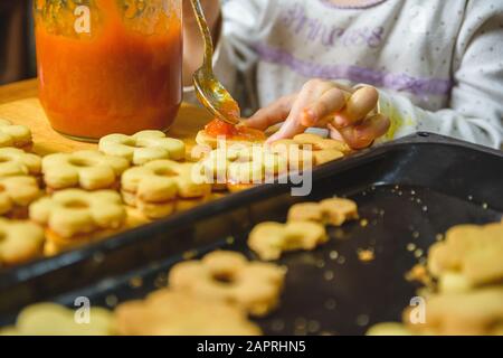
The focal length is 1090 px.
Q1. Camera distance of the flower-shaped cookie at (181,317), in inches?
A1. 16.3 inches

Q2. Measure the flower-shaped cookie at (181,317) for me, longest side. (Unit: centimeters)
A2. 5.5 centimeters

